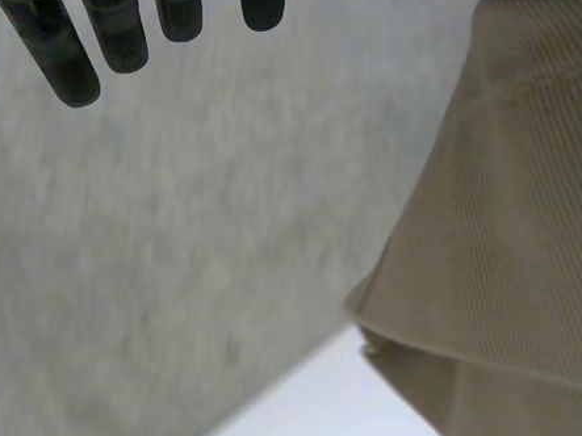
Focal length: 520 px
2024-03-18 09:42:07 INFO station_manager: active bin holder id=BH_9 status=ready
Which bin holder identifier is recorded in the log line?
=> The recorded bin holder identifier is BH_9.
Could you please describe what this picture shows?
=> The picture shows a piece of ribbed brown fabric on the right, dark gripper fingertips at the upper left, and a blurred grey surface with a white area below it.
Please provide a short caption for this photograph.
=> Ribbed fabric beside dark gripper fingers
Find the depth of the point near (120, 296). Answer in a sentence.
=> In camera coordinates, the point near (120, 296) has a depth of 60.5 cm.
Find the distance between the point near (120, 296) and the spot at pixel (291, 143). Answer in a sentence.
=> distance from the point near (120, 296) to the spot at pixel (291, 143) is roughly 34.8 cm
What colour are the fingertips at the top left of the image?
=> Black
